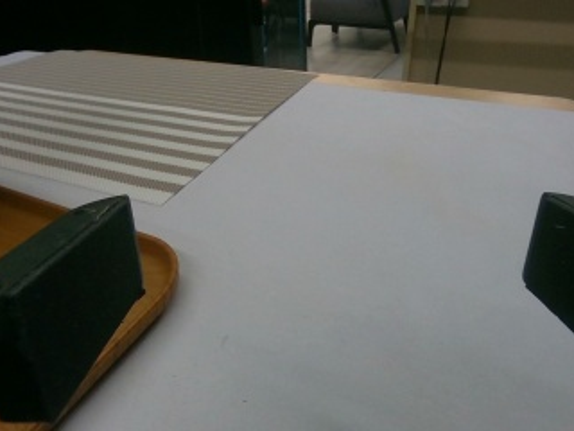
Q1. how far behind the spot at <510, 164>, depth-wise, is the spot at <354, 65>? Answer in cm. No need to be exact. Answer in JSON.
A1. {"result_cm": 263}

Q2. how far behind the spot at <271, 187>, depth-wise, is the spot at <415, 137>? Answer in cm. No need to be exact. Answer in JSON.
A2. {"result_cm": 5}

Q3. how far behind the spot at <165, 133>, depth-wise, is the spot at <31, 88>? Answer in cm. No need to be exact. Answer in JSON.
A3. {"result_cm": 13}

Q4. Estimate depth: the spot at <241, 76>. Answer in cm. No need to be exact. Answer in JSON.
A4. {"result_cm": 48}

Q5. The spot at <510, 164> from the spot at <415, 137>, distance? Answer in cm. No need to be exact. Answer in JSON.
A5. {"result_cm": 8}

